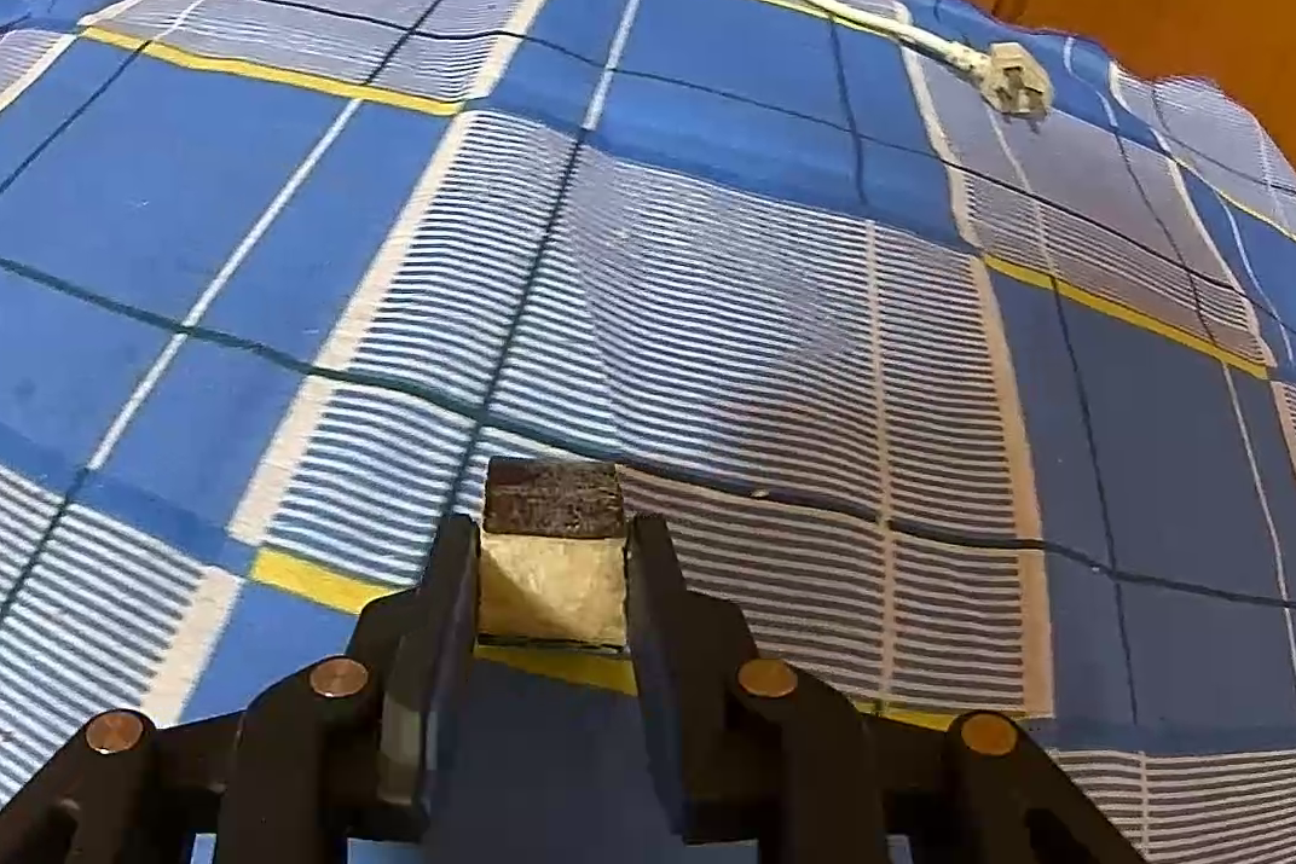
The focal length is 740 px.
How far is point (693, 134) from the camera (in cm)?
23.5
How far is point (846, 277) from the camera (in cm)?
20.1
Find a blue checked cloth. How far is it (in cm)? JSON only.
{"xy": [1059, 423], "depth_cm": 17.5}
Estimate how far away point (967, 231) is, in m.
0.224
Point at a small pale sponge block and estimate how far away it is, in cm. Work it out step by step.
Location: (555, 516)
Endpoints: (552, 643), (554, 461)
Size in the image = √((554 - 552)² + (643 - 461)²) = 182 px
True size ≈ 3.1 cm
Depth = focal length × true size / size in the image = 740 × 3.1 / 182 = 12.6 cm
